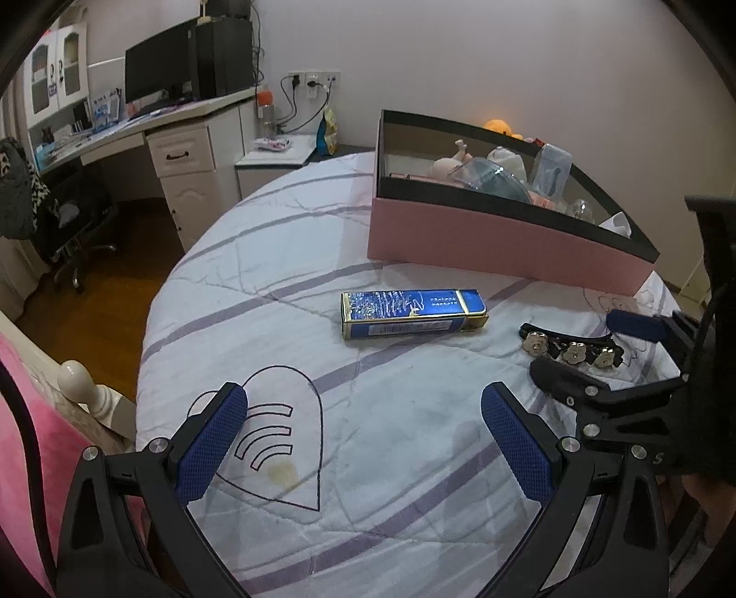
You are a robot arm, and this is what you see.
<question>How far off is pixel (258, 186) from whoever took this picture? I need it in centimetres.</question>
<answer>Roughly 101.1 centimetres.</answer>
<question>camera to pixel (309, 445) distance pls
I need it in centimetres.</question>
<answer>Roughly 10.0 centimetres.</answer>
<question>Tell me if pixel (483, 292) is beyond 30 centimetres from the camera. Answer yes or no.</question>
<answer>No.</answer>
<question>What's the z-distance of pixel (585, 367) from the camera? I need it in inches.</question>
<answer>Roughly 5.2 inches.</answer>
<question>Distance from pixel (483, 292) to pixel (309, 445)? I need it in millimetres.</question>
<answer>Roughly 133 millimetres.</answer>
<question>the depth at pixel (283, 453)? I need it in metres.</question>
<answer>Roughly 0.096 metres.</answer>
